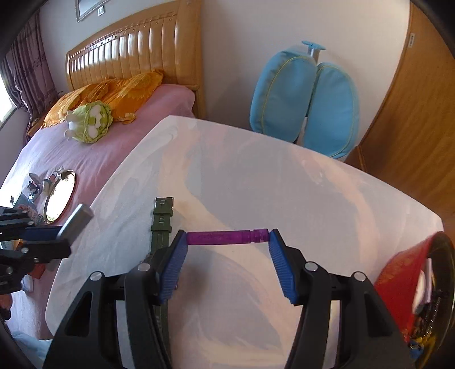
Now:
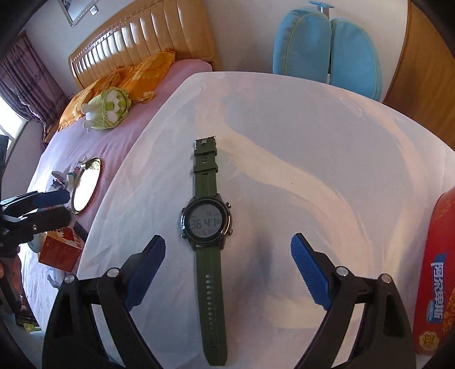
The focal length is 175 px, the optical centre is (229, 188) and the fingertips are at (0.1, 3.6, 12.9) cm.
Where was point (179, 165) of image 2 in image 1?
[140, 219]
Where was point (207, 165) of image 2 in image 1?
[162, 226]
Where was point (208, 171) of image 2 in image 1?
[162, 232]
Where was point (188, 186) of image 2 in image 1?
[145, 241]
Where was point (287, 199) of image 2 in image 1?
[227, 266]
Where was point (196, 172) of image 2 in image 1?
[153, 230]
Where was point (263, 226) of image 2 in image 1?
[202, 287]
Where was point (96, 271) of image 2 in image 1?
[68, 296]
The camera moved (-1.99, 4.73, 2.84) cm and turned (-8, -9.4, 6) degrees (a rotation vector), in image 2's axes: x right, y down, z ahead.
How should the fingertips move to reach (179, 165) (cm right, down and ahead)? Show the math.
Same point in image 1: (140, 219)
Lens distortion: too large to triangulate
Estimated depth ≈ 19.5 cm
Right of the camera ≈ -5.8 cm
Down from the camera ≈ -2.7 cm
From the fingertips = (right, down, depth) − fingertips = (-5.8, -2.7, 19.5) − (0.1, 3.6, 12.9) = (-5.9, -6.3, 6.6) cm
Is that point where the fingertips would close? no
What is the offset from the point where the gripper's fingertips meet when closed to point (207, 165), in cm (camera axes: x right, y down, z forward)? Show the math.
Same point in image 1: (162, 226)
Lens distortion: too large to triangulate
Estimated depth ≈ 17.8 cm
Right of the camera = (x − centre x) × depth ÷ focal length = (207 − 229) × 17.8 ÷ 175 = -2.2 cm
Down from the camera = (y − centre y) × depth ÷ focal length = (165 − 188) × 17.8 ÷ 175 = -2.3 cm
From the fingertips = (right, down, depth) − fingertips = (-2.2, -2.3, 17.8) − (0.1, 3.6, 12.9) = (-2.3, -5.9, 4.9) cm
Is that point where the fingertips would close? no
